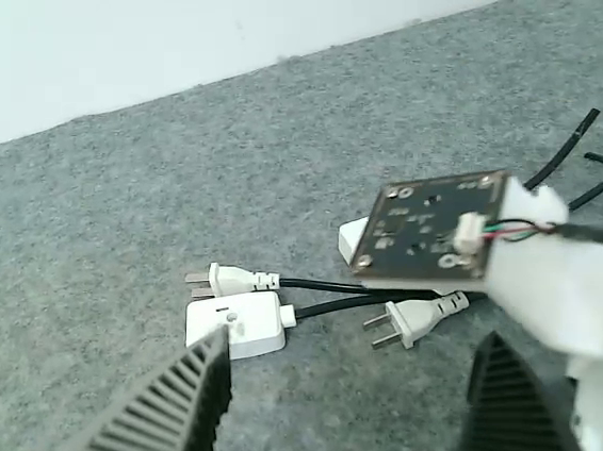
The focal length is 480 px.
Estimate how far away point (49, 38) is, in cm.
36.5
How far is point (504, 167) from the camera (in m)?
0.298
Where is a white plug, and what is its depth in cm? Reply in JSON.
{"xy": [256, 318], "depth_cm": 24.1}
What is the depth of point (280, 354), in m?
0.246
